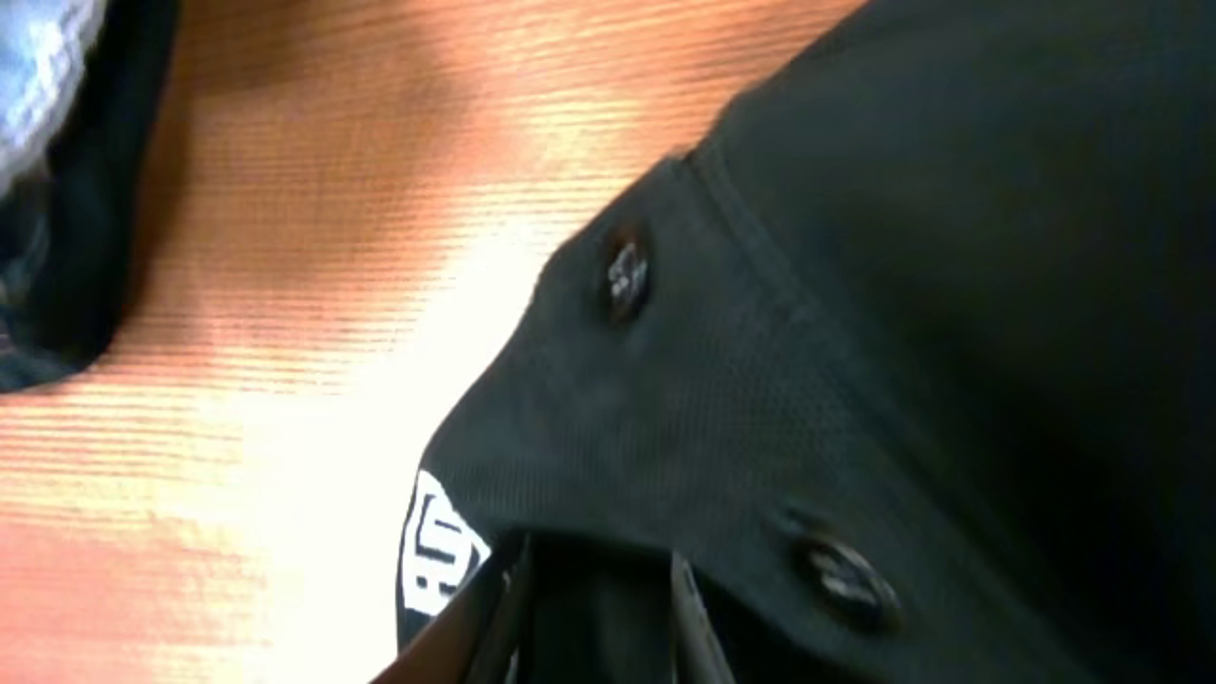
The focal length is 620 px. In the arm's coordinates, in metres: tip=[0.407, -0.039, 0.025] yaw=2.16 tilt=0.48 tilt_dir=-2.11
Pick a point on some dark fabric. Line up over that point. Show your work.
Dark fabric: at (61, 322)
Going straight down, the gripper lands at: (617, 539)
Error right in the picture ≈ -0.128 m
Error up in the picture ≈ 0.036 m
Picture right, in the arm's axes = (cos(yaw), sin(yaw)) = (cos(2.16), sin(2.16)) = (-0.556, 0.831)
Picture up, in the arm's axes = (-sin(yaw), cos(yaw)) = (-0.831, -0.556)
Move = error right · picture right + error up · picture up = -0.128 · (-0.556, 0.831) + 0.036 · (-0.831, -0.556) = (0.041, -0.126) m
Target = tip + move = (0.407, -0.039) + (0.041, -0.126) = (0.448, -0.165) m
Length of the move = √(0.041² + (-0.126)²) = 0.133 m
Lined up before moving (within 0.02 m)? 0.133 ≥ 0.02, so no
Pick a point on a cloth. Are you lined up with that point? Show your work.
Cloth: at (863, 341)
Going straight down, the gripper lands at: (617, 539)
Error right in the picture ≈ 0.041 m
Error up in the picture ≈ 0.035 m
Picture right, in the arm's axes = (cos(yaw), sin(yaw)) = (cos(2.16), sin(2.16)) = (-0.556, 0.831)
Picture up, in the arm's axes = (-sin(yaw), cos(yaw)) = (-0.831, -0.556)
Move = error right · picture right + error up · picture up = 0.041 · (-0.556, 0.831) + 0.035 · (-0.831, -0.556) = (-0.052, 0.015) m
Target = tip + move = (0.407, -0.039) + (-0.052, 0.015) = (0.355, -0.024) m
Length of the move = √((-0.052)² + 0.015²) = 0.054 m
Lined up (within 0.02 m)? 0.054 ≥ 0.02, so no
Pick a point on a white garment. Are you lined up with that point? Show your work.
White garment: at (44, 88)
Going straight down, the gripper lands at: (617, 539)
Error right in the picture ≈ -0.088 m
Error up in the picture ≈ 0.073 m
Picture right, in the arm's axes = (cos(yaw), sin(yaw)) = (cos(2.16), sin(2.16)) = (-0.556, 0.831)
Picture up, in the arm's axes = (-sin(yaw), cos(yaw)) = (-0.831, -0.556)
Move = error right · picture right + error up · picture up = -0.088 · (-0.556, 0.831) + 0.073 · (-0.831, -0.556) = (-0.012, -0.114) m
Target = tip + move = (0.407, -0.039) + (-0.012, -0.114) = (0.395, -0.153) m
Length of the move = √((-0.012)² + (-0.114)²) = 0.115 m
Lined up (within 0.02 m)? 0.115 ≥ 0.02, so no
